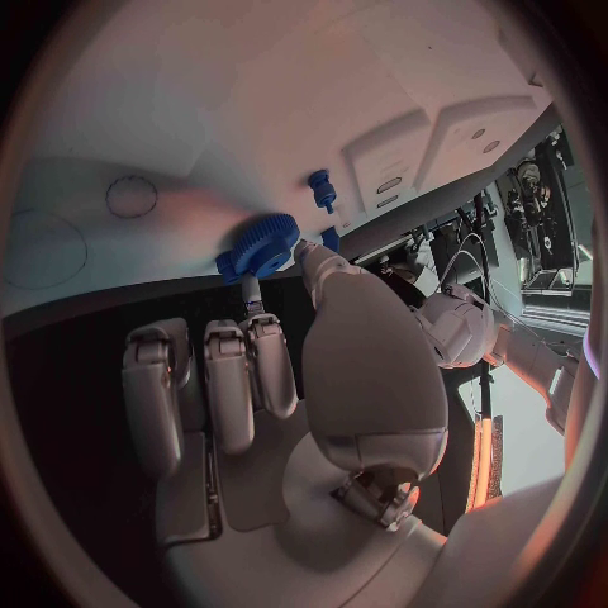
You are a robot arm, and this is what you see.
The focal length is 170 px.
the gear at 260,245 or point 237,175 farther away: The gear at 260,245.
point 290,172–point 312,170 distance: 1.4 cm.
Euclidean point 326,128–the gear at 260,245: 7.9 cm.
